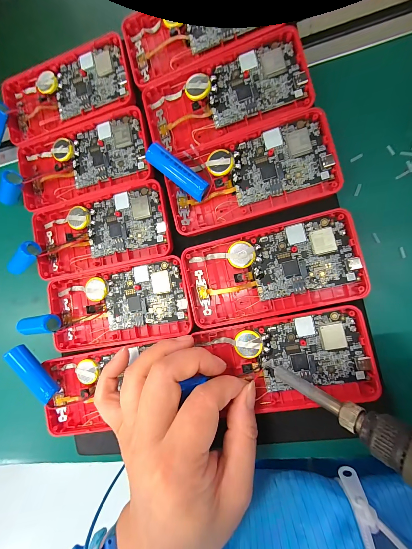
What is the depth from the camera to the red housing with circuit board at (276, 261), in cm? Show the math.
Opposite edges: (187, 291), (361, 251)
Real size across the view ≈ 12.7 cm
Size in pixels = √((361 − 187)² + (291 − 251)²) = 179 px
Focal length ≈ 230 px
Distance from the camera = focal length × real size ÷ size in pixels = 230 × 12.7 ÷ 179 = 16.3 cm
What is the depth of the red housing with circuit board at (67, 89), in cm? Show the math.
Opposite edges: (7, 110), (128, 65)
Real size across the view ≈ 11.3 cm
Size in pixels = √((128 − 7)² + (110 − 65)²) = 129 px
Distance from the camera = focal length × real size ÷ size in pixels = 230 × 11.3 ÷ 129 = 20.1 cm
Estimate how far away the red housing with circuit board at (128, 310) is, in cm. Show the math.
Opposite edges: (50, 312), (186, 289)
Real size across the view ≈ 11.4 cm
Size in pixels = √((186 − 50)² + (312 − 289)²) = 138 px
Distance from the camera = focal length × real size ÷ size in pixels = 230 × 11.4 ÷ 138 = 19.0 cm
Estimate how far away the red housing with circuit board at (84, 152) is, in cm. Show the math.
Opposite edges: (21, 176), (148, 139)
Real size across the view ≈ 11.5 cm
Size in pixels = √((148 − 21)² + (176 − 139)²) = 132 px
Distance from the camera = focal length × real size ÷ size in pixels = 230 × 11.5 ÷ 132 = 20.0 cm
